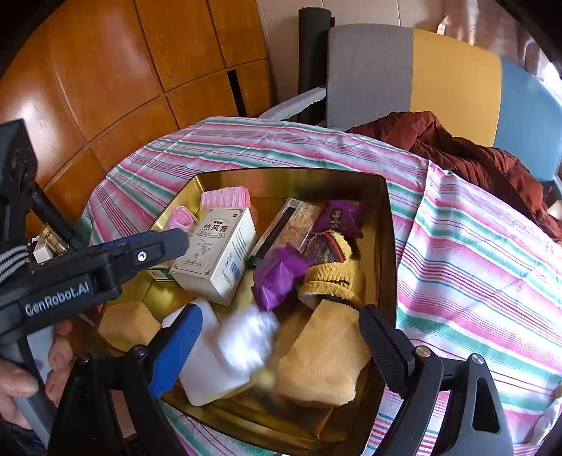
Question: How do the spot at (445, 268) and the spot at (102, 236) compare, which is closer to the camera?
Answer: The spot at (445, 268).

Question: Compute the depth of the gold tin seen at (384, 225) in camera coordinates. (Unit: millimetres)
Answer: 207 mm.

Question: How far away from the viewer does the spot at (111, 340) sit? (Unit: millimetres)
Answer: 155 mm.

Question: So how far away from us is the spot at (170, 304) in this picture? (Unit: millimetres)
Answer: 232 mm.

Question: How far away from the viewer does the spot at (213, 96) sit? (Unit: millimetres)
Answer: 864 mm.

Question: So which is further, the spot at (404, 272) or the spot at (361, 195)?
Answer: The spot at (361, 195).

